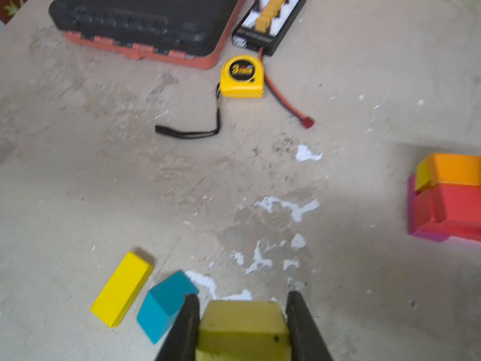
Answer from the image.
Input: Is it false that the orange wood block at 453,169 sits left of the photo's centre?
[1] yes
[2] no
Output: [1]
Input: If the tape measure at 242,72 were put where the orange wood block at 453,169 is and the orange wood block at 453,169 where the tape measure is, would the orange wood block at 453,169 be moving toward the camera?
[1] no
[2] yes
Output: [1]
Input: Which side of the orange wood block at 453,169 is the inner side, facing the tape measure, in the image, right or left?
[1] right
[2] left
Output: [2]
